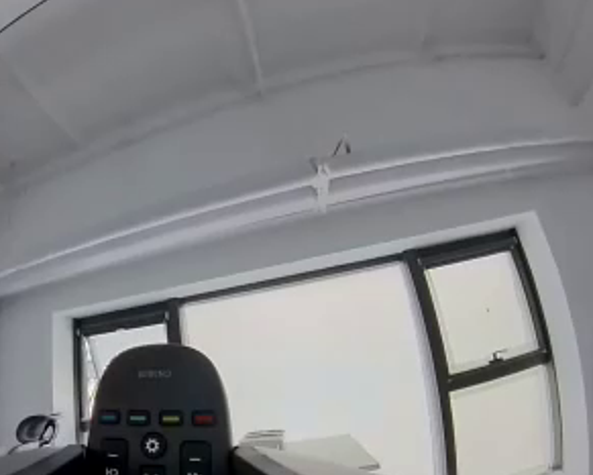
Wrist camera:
Input: From the camera's point of view, how much farther is the point at (318, 402) than the point at (115, 249) in feet? Round it.
Output: 1 ft
Input: Could you estimate how far the point at (155, 123) is from the camera in feet? Round it.
Output: 8 ft
Input: Depth estimate for the point at (80, 353), please. Give it in feet. Round it.
Output: 6 ft
